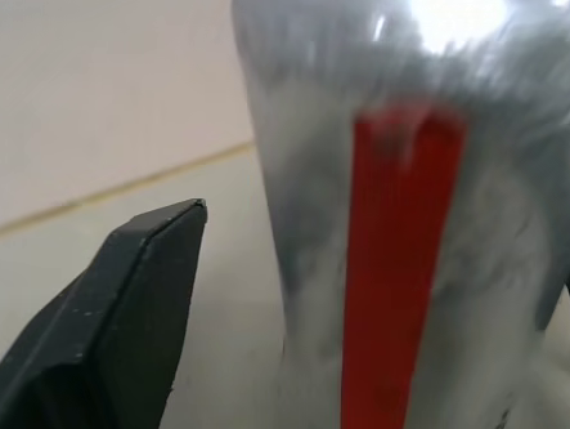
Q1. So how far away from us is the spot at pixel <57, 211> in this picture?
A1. about 17.6 centimetres

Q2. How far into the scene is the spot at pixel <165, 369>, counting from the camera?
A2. about 8.0 centimetres

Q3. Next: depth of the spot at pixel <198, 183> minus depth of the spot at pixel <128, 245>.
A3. about 10.4 centimetres

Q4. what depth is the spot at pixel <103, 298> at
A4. about 6.7 centimetres

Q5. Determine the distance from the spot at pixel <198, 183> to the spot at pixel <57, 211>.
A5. about 4.7 centimetres

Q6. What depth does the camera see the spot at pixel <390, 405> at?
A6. about 7.0 centimetres

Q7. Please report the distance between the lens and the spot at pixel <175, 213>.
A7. about 9.0 centimetres

